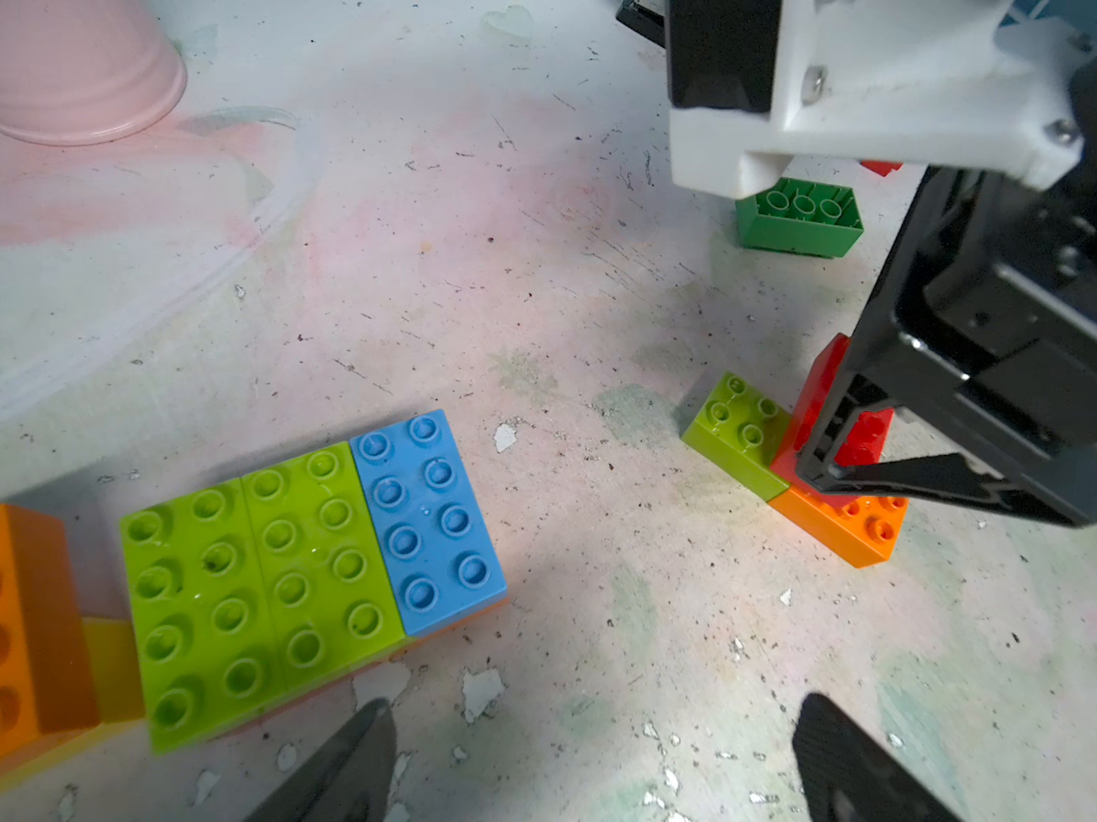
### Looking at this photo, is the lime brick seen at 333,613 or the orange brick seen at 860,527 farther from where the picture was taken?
The farther one is the orange brick.

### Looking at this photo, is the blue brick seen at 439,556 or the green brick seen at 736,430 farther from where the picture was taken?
The farther one is the green brick.

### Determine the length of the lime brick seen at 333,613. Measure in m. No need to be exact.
Roughly 0.06 m at its longest.

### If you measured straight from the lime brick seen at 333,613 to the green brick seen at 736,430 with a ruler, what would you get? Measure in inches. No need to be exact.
6 in

